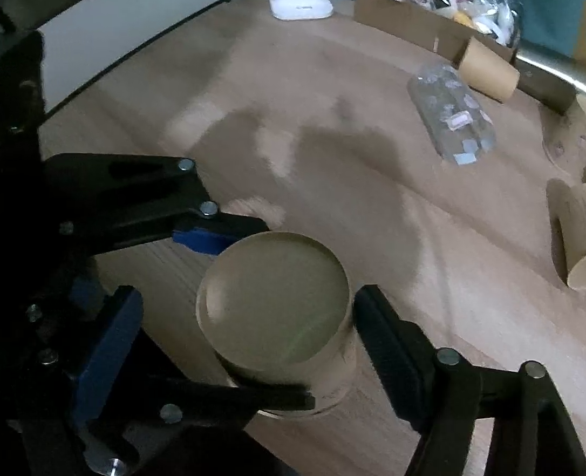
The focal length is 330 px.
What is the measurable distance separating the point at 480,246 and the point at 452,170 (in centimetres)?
8.6

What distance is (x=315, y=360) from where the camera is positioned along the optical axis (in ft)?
0.344

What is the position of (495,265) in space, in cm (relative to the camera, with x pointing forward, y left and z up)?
(26.1, -18.4, -2.9)

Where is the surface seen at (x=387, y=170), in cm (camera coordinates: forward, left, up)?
(31.2, -9.3, 6.3)

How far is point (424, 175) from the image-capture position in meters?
0.309

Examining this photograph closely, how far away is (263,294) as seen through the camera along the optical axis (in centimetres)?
11.3

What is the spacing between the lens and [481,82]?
34.0 centimetres

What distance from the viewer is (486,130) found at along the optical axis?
271mm

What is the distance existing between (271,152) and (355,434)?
26.6cm

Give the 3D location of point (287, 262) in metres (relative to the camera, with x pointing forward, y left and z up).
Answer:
(0.119, 0.002, -0.009)

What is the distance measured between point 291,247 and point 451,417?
0.080m

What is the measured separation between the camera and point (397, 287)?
0.847ft

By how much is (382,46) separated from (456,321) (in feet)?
1.261

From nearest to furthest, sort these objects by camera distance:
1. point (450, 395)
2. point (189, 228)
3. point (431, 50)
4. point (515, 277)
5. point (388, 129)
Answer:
point (450, 395) < point (189, 228) < point (515, 277) < point (388, 129) < point (431, 50)

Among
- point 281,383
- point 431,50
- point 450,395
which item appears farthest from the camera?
point 431,50

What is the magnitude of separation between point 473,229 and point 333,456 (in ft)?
0.736

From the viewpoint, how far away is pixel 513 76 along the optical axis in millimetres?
318

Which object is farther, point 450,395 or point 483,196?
point 483,196

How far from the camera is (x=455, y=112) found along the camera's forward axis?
272 millimetres

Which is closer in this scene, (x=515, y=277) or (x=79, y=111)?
(x=515, y=277)

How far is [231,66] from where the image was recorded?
15.79 inches

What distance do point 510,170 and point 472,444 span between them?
0.274 m
